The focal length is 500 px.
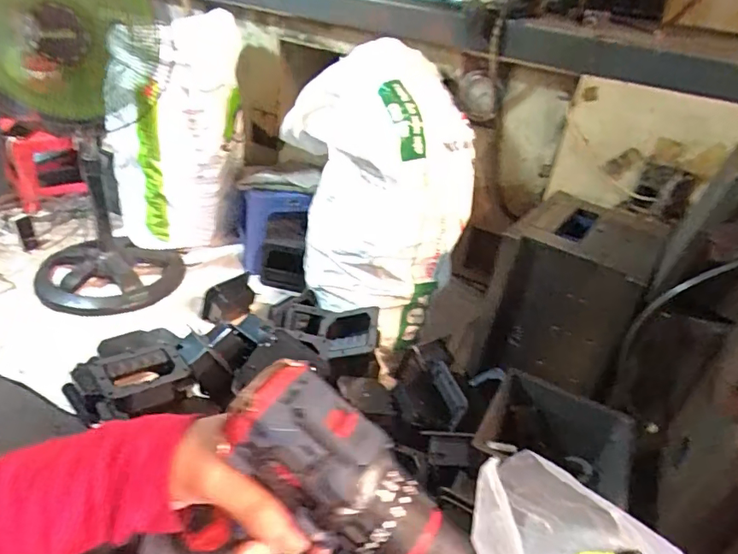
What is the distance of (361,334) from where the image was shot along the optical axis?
1147mm

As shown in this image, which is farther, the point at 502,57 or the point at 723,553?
the point at 502,57

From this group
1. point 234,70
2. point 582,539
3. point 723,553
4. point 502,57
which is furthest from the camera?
point 234,70

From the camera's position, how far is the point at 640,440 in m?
0.935

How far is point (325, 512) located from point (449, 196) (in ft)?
3.470

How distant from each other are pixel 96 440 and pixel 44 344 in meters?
1.161

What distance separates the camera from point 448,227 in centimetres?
119.3

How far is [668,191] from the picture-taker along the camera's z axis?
3.786 feet

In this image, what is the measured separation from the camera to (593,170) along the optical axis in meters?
1.244

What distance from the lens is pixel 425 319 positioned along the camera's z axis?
4.158 ft

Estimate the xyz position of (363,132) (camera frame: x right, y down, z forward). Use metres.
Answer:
(-0.013, -0.345, 1.198)

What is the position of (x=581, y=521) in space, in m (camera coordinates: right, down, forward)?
(0.257, 0.297, 0.609)

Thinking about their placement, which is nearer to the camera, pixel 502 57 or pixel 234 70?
pixel 502 57

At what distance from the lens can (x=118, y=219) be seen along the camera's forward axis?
5.977ft

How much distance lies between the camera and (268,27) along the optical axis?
2.056 m

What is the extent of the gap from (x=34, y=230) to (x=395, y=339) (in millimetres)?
1324

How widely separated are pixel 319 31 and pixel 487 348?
1.267 metres

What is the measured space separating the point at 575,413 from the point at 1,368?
127.9 cm

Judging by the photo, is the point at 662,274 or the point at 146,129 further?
the point at 146,129

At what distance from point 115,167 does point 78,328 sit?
1.950ft

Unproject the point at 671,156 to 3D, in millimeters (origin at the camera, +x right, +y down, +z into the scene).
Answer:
(678, -269, 1124)

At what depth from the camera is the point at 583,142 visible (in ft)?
3.983

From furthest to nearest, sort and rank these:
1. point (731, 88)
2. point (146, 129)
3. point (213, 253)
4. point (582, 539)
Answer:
point (213, 253)
point (146, 129)
point (731, 88)
point (582, 539)
